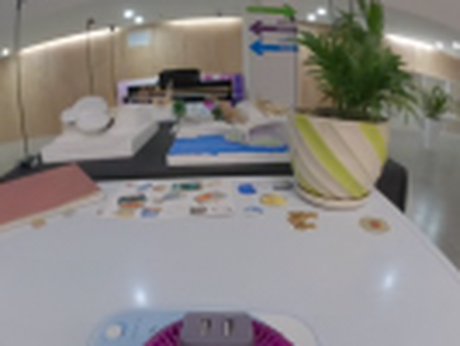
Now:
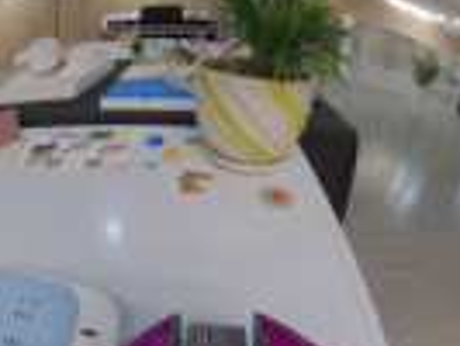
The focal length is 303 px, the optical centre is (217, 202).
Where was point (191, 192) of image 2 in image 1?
[305, 228]
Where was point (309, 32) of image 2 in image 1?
[389, 76]
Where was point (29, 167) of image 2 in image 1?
[123, 217]
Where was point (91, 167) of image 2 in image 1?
[196, 214]
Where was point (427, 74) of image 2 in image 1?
[435, 106]
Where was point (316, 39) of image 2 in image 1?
[389, 83]
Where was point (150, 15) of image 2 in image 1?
[168, 80]
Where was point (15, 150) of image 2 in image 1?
[97, 202]
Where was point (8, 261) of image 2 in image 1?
[146, 305]
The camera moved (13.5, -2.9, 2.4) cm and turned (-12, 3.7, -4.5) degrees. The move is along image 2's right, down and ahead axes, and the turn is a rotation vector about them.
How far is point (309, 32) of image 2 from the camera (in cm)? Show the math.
In image 1: (389, 76)
Lens distortion: too large to triangulate
Estimated depth ≈ 31.8 cm
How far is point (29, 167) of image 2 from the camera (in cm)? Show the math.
In image 1: (123, 217)
Lens distortion: too large to triangulate
Estimated depth ≈ 43.1 cm
